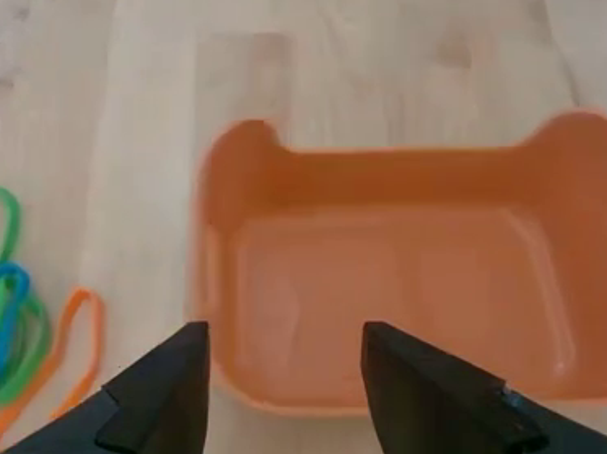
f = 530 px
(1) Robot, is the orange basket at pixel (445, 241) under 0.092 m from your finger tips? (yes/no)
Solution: no
